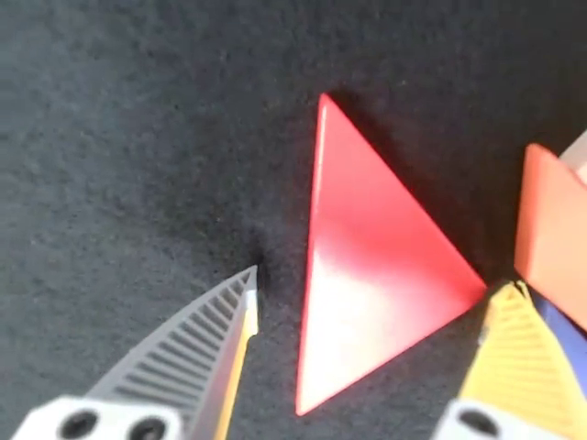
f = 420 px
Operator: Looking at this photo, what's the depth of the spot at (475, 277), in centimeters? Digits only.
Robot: 11.1
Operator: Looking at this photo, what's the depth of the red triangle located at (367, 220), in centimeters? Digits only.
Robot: 10.5
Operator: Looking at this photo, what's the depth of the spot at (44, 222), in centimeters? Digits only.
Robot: 10.6
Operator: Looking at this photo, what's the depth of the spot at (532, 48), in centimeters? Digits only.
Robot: 9.1
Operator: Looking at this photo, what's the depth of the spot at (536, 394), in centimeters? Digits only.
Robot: 8.0
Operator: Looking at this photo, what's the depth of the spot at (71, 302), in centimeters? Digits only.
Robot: 11.6
